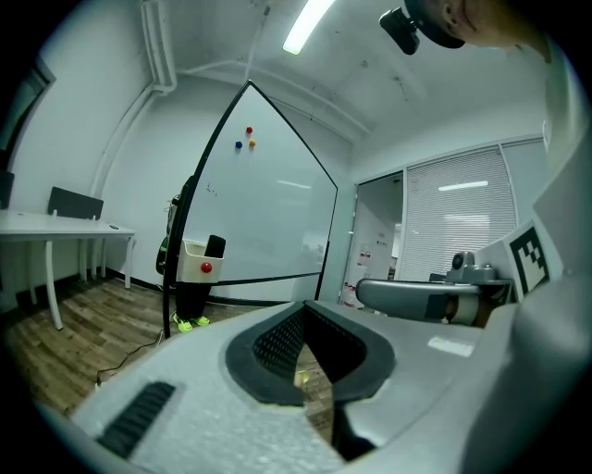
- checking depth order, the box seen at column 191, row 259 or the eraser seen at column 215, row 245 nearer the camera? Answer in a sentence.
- Comparing how far the box seen at column 191, row 259 and the eraser seen at column 215, row 245 are from the camera, the nearer is the box.
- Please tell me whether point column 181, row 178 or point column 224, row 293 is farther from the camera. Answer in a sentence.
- Given point column 181, row 178 and point column 224, row 293, the farther one from the lens is point column 224, row 293.
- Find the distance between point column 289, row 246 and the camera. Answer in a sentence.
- The camera depth at point column 289, row 246 is 86.0 cm.
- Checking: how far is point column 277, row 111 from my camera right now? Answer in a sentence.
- The camera depth at point column 277, row 111 is 60.3 cm.
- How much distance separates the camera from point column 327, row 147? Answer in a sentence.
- The camera depth at point column 327, row 147 is 230.2 cm.
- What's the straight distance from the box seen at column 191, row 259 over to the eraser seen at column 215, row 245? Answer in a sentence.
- The direct distance between the box seen at column 191, row 259 and the eraser seen at column 215, row 245 works out to 8.4 cm.
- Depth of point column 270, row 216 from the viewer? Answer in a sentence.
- The z-distance from the camera to point column 270, row 216 is 68.8 cm.
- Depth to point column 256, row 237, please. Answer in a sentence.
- The distance between the lens and point column 256, row 237 is 63.4 cm.
